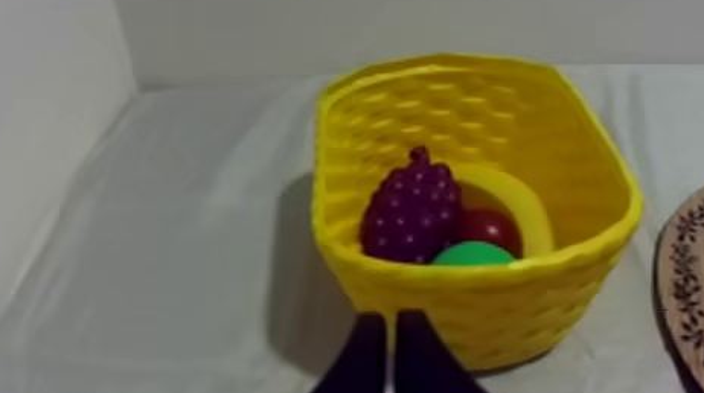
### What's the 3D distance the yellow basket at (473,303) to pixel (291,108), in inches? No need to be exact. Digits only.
16

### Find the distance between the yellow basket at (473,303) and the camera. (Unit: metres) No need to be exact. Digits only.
0.28

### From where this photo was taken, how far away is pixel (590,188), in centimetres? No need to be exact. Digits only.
36

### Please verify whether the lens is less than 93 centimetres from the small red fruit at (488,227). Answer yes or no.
Yes.

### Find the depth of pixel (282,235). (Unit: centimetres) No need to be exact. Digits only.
48

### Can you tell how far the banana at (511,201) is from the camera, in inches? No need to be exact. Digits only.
17

